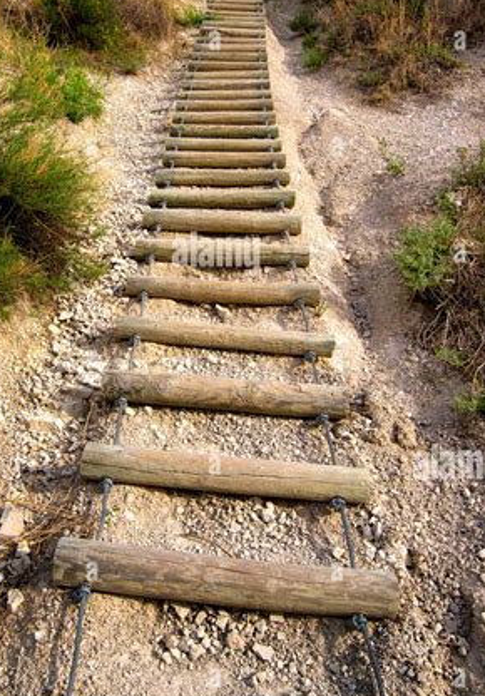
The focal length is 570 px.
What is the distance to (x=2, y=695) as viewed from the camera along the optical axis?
243 centimetres

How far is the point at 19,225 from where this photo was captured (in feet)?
13.1

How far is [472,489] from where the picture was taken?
3.43 meters

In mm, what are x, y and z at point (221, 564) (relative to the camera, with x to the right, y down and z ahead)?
(-103, 1006, 2793)

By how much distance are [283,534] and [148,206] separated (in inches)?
138

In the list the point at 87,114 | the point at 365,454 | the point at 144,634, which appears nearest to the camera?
the point at 144,634

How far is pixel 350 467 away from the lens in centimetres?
332

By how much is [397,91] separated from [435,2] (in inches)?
97.4

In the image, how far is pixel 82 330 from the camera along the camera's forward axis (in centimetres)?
410

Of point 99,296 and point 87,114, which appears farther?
point 87,114

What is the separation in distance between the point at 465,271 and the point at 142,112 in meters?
4.67

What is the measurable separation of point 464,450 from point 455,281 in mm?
1382

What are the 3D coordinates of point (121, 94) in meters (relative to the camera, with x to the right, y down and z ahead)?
(-1.61, -3.38, 7.22)

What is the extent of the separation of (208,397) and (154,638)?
1.38 metres

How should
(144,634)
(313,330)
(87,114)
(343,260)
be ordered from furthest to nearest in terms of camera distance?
(87,114) > (343,260) > (313,330) > (144,634)

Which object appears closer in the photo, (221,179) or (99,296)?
(99,296)

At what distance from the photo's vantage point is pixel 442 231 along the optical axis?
467cm

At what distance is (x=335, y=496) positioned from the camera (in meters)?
3.23

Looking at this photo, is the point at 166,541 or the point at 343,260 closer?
the point at 166,541

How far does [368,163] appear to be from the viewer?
20.2 feet

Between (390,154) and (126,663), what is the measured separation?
17.8 ft

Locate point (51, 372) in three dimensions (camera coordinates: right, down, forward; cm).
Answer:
(-127, 15, 376)

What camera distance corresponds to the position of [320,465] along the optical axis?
130 inches
